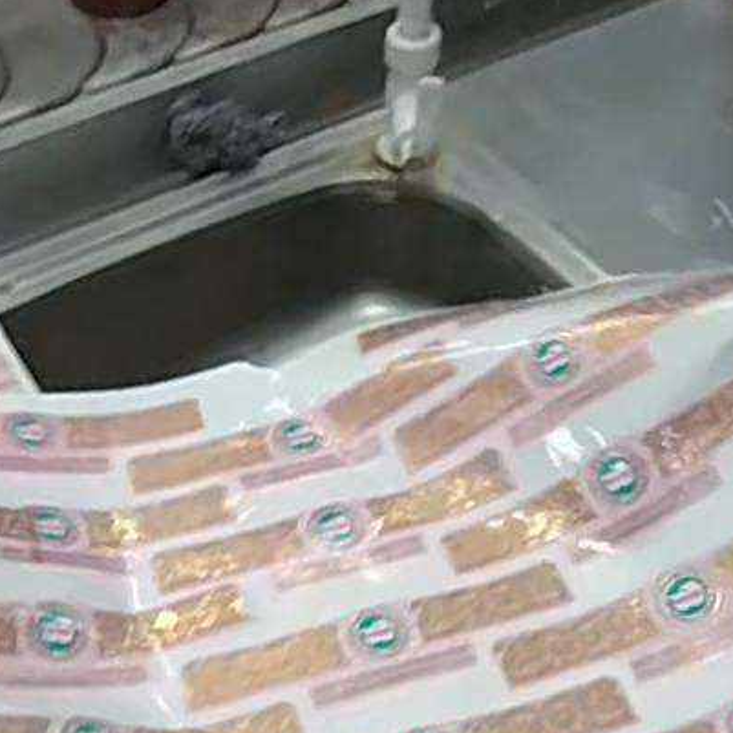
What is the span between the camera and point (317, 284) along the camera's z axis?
737mm

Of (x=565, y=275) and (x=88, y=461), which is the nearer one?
(x=88, y=461)

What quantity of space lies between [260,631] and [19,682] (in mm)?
116

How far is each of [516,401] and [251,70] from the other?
385 millimetres

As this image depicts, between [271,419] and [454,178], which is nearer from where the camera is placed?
[271,419]

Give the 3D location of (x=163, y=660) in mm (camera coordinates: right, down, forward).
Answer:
(-96, 139, 463)

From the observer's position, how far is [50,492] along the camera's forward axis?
0.525 m

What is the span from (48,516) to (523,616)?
245 millimetres

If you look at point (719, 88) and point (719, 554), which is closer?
point (719, 554)

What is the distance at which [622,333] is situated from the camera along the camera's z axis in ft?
1.687

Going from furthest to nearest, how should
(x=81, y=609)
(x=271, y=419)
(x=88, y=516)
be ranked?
(x=271, y=419) → (x=88, y=516) → (x=81, y=609)

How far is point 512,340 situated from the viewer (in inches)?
21.34

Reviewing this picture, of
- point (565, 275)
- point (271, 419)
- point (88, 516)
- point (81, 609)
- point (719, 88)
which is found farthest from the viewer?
point (719, 88)

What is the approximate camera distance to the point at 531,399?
527 mm

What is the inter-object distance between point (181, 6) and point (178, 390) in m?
0.392

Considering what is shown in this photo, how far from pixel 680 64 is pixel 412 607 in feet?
1.782

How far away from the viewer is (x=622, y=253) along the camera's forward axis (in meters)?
0.709

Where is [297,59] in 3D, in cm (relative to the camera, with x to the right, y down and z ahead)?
(-5.3, -22.3, 80.6)

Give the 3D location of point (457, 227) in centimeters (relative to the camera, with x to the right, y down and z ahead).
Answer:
(6.2, -9.1, 72.7)

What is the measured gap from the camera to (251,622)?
0.486m

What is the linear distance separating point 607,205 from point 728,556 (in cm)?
32.3

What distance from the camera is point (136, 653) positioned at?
1.517 ft

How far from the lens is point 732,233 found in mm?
713
